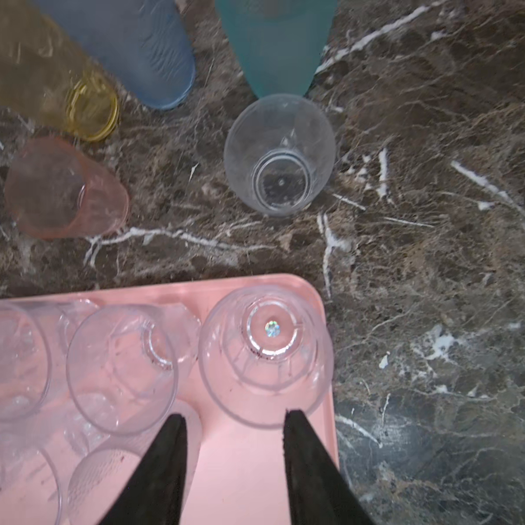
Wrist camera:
Distance from the end of the fingers to the blue tumbler near [132, 33], please. -> Looks like 22.6 centimeters.
What is the two-direction offset between the gripper axis and the salmon-pink tray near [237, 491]? -> Approximately 0.4 centimeters to the right and 21.6 centimeters down.
What is the distance between the camera and the salmon-pink tray? -> It's 27.4 centimeters away.
